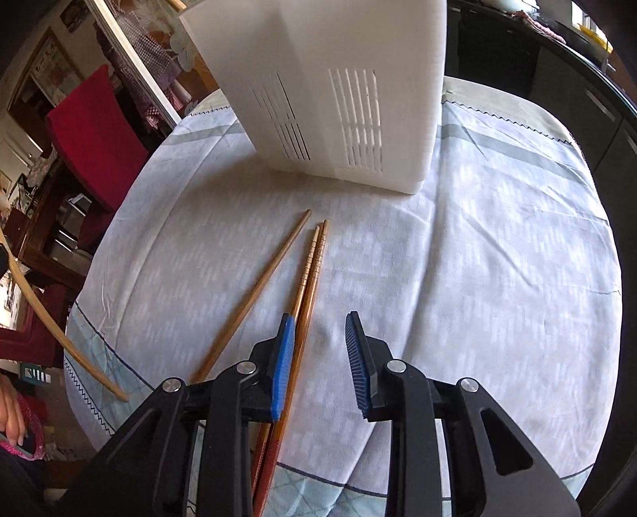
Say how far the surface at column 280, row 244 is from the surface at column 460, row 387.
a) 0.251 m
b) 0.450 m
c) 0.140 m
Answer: c)
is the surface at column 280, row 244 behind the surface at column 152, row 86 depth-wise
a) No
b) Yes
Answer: a)
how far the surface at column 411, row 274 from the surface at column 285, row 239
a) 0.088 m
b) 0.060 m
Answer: a)
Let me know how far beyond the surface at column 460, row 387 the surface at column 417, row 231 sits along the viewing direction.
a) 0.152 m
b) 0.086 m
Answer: b)
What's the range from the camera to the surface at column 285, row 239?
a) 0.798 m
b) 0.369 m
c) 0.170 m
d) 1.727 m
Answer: c)
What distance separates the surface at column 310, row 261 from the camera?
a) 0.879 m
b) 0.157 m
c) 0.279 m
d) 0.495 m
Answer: b)
